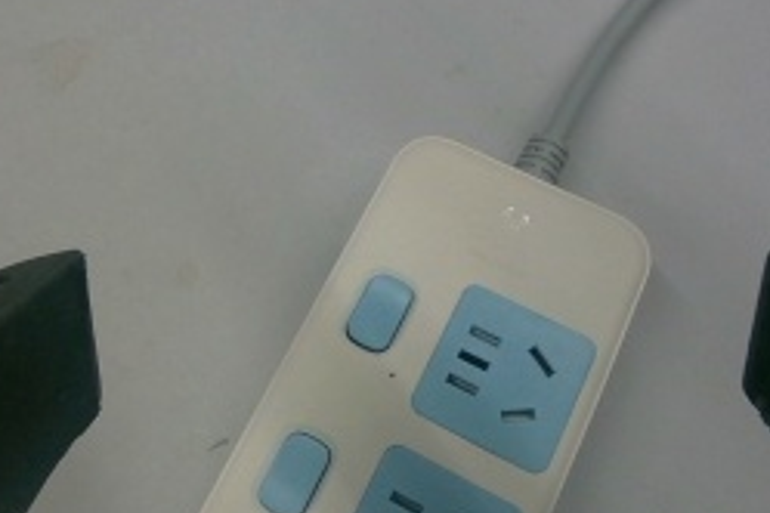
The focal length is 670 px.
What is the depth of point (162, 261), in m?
0.20
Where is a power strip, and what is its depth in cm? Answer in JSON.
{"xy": [449, 403], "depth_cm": 15.4}
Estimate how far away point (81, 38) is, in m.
0.22
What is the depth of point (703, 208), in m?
0.19
